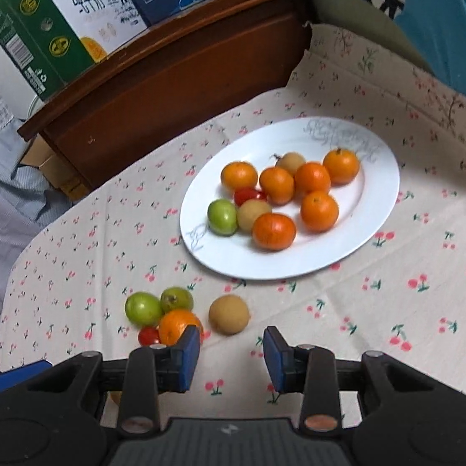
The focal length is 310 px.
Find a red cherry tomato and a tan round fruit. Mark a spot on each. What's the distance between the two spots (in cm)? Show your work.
Red cherry tomato: at (243, 194), depth ≈ 26.7 cm
Tan round fruit: at (229, 311), depth ≈ 20.4 cm
Gap across the image ≈ 9.2 cm
Depth gap = 26.7 - 20.4 = 6.3 cm
Straight-line distance = sqrt(gap across the image^2 + depth gap^2) = sqrt(9.2^2 + 6.3^2) = 11.2 cm
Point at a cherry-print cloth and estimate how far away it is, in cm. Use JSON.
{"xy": [459, 287], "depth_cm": 15.9}
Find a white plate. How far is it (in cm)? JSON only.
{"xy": [366, 201], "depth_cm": 22.3}
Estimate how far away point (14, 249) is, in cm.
61.2
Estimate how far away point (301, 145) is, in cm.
30.2
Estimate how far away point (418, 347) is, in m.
0.15
